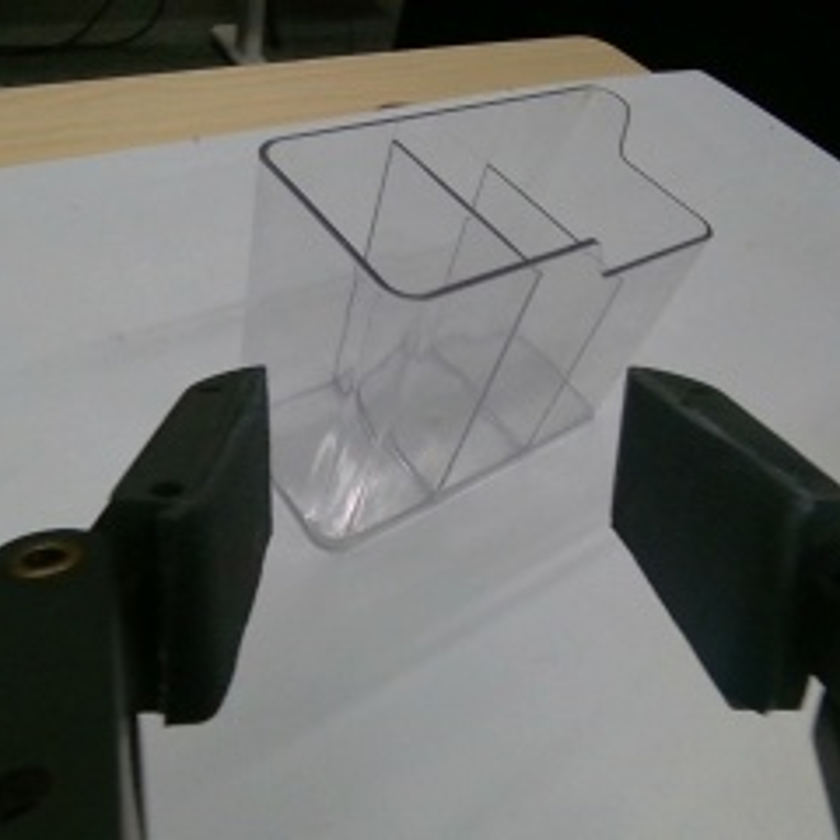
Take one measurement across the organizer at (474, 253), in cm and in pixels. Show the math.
Physical span ≈ 13.4 cm
Opposite edges: (247, 356), (691, 258)
Apparent span = √((691 − 247)² + (356 − 258)²) = 455 px
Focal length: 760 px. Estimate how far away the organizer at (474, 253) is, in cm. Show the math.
Distance from the camera = focal length × physical span / apparent span = 760 × 13.4 / 455 = 22.4 cm
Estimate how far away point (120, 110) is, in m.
0.394
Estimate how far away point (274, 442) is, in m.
0.229
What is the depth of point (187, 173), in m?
0.336
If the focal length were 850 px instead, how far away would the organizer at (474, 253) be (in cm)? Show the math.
Distance from the camera = focal length × physical span / apparent span = 850 × 13.4 / 455 = 25.0 cm
